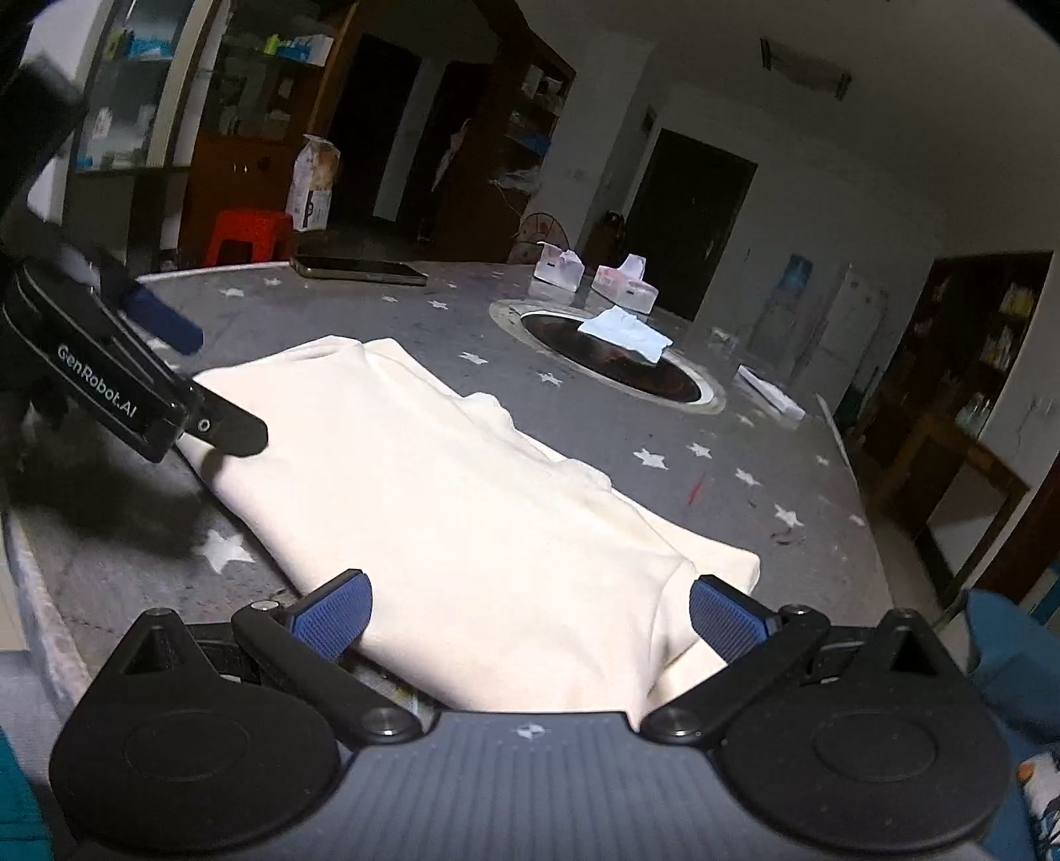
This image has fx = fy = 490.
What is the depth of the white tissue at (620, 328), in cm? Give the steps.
Actual size ≈ 11.5 cm
Edge pixels: (593, 317), (665, 348)
Size in the image = √((665 - 593)² + (348 - 317)²) = 78 px
Distance = focal length · actual size / size in the image = 490 · 11.5 / 78 = 72.2 cm
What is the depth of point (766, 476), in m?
0.410
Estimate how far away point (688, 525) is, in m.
0.290
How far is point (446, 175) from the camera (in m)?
3.607
